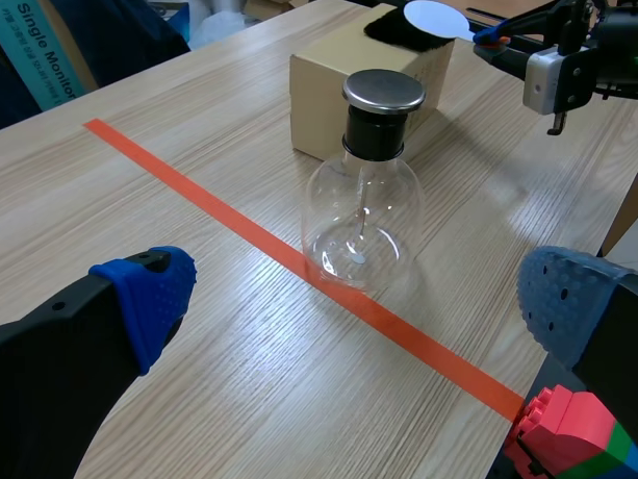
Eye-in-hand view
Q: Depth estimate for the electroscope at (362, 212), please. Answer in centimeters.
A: approx. 28.4 centimeters
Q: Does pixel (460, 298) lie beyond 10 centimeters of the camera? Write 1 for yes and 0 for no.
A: 1
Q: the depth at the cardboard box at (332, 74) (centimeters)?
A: approx. 36.2 centimeters
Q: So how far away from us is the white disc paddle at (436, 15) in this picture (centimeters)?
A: approx. 40.1 centimeters
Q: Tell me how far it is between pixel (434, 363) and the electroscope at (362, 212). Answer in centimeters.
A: approx. 11.8 centimeters
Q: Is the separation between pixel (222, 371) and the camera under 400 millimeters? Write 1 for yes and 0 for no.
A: 1
